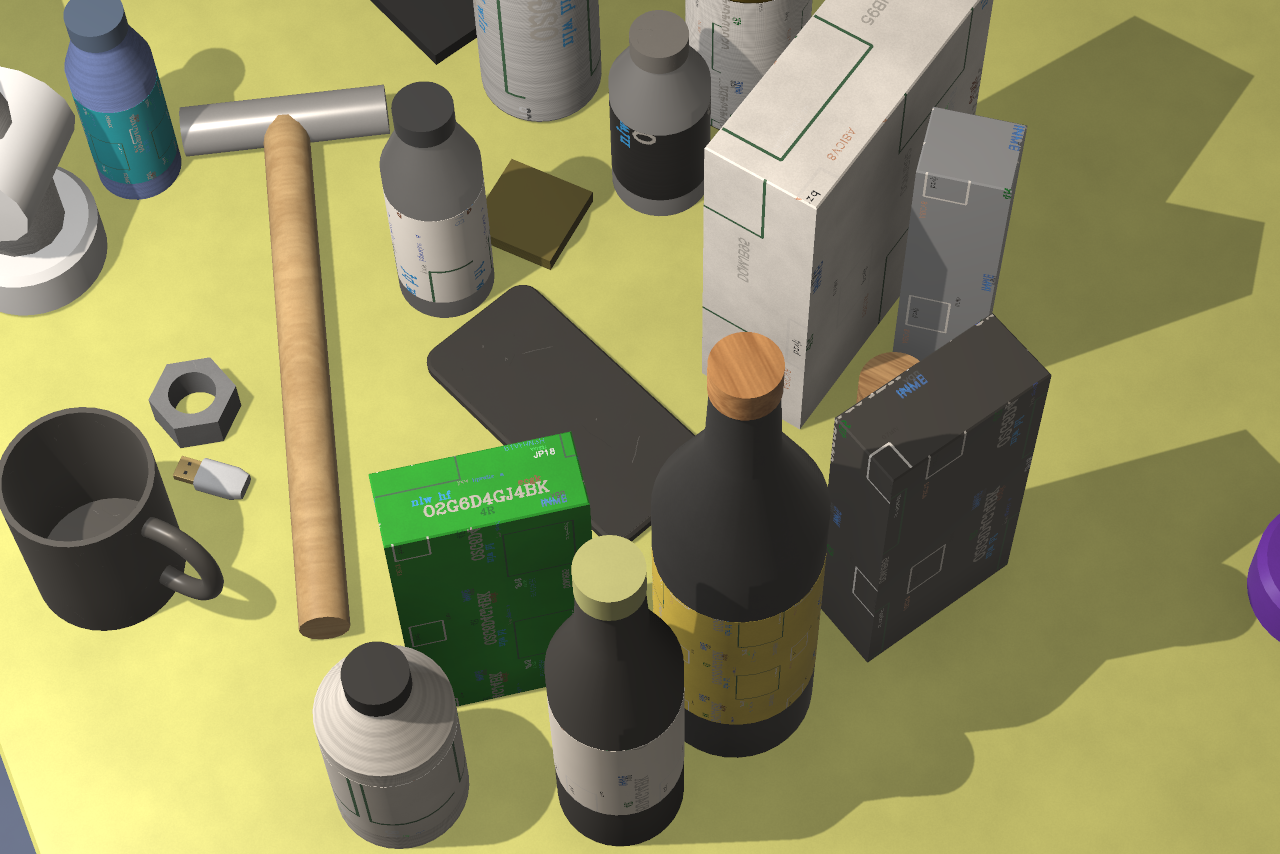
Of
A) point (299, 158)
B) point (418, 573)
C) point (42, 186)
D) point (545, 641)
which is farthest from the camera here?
point (299, 158)

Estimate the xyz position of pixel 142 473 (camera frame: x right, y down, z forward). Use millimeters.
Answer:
(-243, 23, 1312)

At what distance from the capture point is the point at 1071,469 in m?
1.354

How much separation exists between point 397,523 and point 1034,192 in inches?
18.15

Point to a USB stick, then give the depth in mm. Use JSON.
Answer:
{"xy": [213, 477], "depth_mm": 1347}

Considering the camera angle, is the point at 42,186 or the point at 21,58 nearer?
the point at 42,186

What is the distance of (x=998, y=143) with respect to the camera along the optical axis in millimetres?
1233

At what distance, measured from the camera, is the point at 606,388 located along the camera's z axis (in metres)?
1.371

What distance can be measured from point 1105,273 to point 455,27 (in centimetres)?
38.1

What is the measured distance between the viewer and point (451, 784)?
1.230 metres

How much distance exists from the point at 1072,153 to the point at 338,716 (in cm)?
53.1

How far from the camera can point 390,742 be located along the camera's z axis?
3.854ft

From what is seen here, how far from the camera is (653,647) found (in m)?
1.122

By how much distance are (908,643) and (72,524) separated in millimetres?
419

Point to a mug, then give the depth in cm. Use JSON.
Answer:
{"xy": [87, 497], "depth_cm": 134.3}

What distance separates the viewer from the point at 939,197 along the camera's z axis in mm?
1239

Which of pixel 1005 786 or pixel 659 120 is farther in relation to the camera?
pixel 659 120

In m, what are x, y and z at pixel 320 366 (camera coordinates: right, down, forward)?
(-0.162, -0.031, 1.365)

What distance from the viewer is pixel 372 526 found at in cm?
134.4
